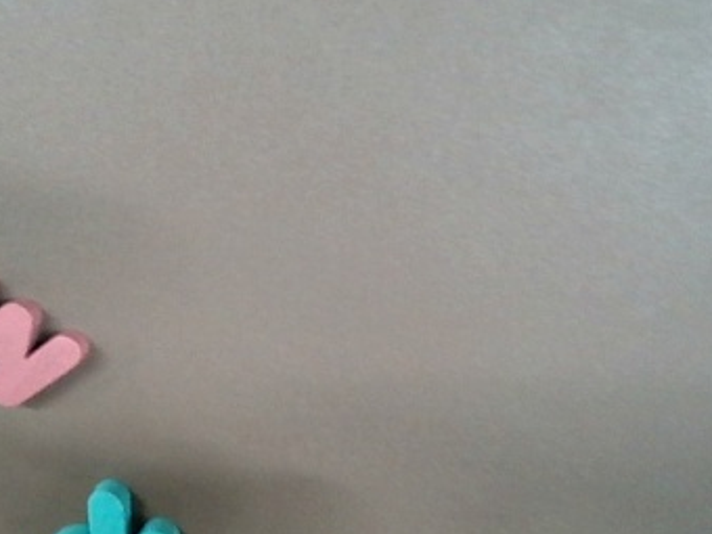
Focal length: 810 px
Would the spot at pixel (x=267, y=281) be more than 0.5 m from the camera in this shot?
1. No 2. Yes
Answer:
1
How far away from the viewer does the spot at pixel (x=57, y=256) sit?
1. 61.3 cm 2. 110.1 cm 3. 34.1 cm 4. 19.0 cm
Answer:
4
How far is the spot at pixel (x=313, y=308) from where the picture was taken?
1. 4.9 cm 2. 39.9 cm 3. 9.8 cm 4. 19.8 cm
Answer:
4
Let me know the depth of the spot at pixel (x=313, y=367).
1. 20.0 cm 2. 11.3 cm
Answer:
1
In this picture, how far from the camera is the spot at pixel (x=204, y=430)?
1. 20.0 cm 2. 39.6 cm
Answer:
1
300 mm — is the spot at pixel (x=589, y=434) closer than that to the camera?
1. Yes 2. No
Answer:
1
